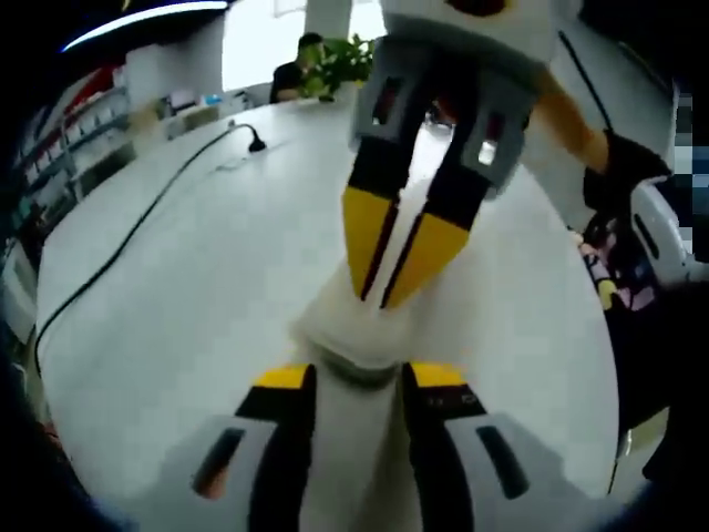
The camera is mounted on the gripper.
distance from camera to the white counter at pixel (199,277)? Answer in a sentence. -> Along the camera's viewing axis, the white counter at pixel (199,277) is 15.6 cm out.
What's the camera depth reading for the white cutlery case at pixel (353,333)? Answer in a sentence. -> The range from the camera to the white cutlery case at pixel (353,333) is 11.7 cm.
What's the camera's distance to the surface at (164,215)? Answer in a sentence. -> The surface at (164,215) appears at a camera distance of 21.5 cm.
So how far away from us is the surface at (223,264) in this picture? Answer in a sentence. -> From the lens, the surface at (223,264) is about 16.9 cm away.
